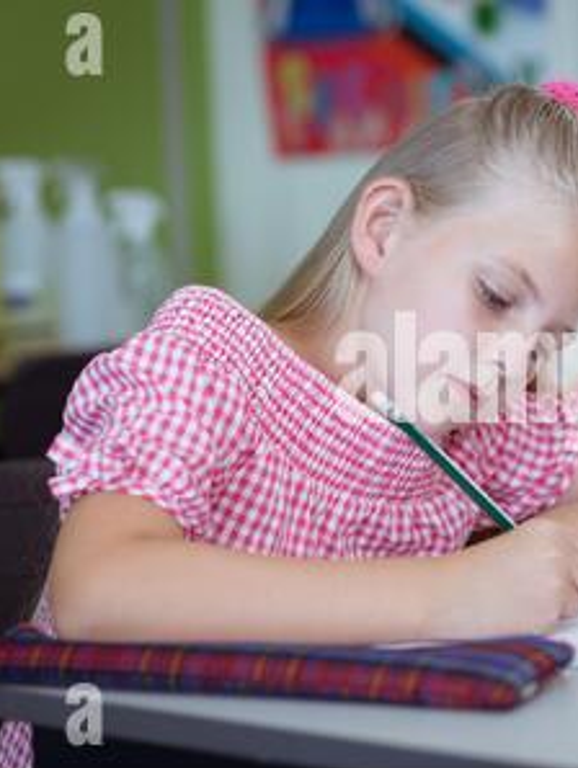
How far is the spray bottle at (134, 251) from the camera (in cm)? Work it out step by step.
Opposite edges: (124, 187), (138, 329)
Actual size ≈ 25.4 cm
Size in the image = sqrt((138 - 124)^2 + (329 - 187)^2) = 143 px
Focal length ≈ 2000 px
Depth = focal length * actual size / size in the image = 2000 * 25.4 / 143 = 355.2 cm
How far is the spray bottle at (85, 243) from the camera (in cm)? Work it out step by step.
Opposite edges: (85, 165), (90, 346)
Actual size ≈ 30.7 cm
Size in the image = sqrt((90 - 85)^2 + (346 - 165)^2) = 181 px
Depth = focal length * actual size / size in the image = 2000 * 30.7 / 181 = 339.2 cm
